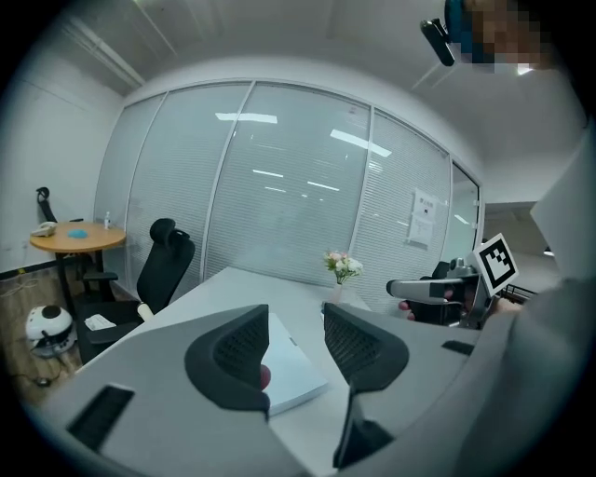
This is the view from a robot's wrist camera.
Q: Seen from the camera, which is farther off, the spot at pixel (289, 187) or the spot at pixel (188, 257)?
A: The spot at pixel (289, 187).
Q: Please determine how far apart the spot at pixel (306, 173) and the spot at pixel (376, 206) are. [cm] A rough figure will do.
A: approx 63 cm
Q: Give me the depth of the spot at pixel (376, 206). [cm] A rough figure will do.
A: That's 107 cm.
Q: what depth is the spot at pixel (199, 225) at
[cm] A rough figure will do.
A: Approximately 99 cm.
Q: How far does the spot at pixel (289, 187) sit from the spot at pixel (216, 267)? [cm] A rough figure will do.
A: Roughly 86 cm.
